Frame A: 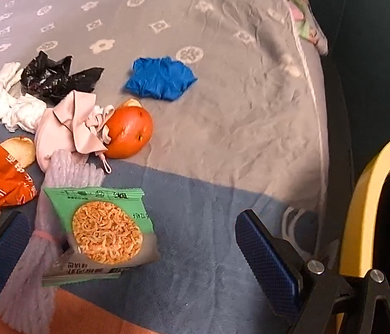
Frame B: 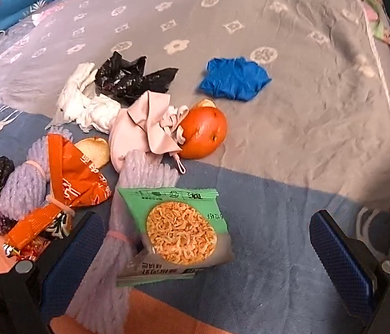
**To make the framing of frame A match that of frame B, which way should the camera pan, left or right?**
left

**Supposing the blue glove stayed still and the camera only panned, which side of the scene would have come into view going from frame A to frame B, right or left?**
left

